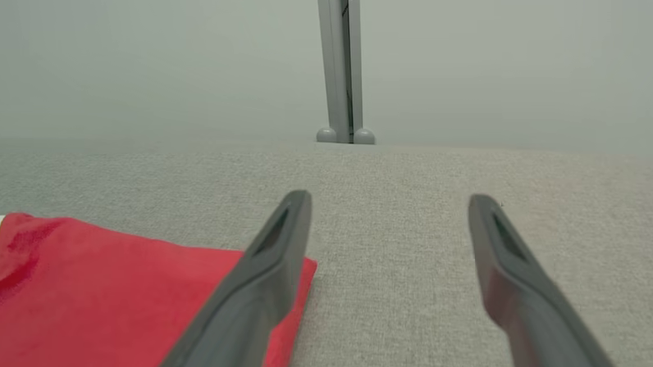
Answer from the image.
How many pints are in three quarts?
Six pints.
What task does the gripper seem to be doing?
Probably handling or folding cloth.
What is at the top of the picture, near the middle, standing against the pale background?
It looks like a grey metal post or frame with rounded pieces at its base.
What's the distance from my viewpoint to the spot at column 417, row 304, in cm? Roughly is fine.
Approximately 24 centimetres.
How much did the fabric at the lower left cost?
Can't tell from the photo.
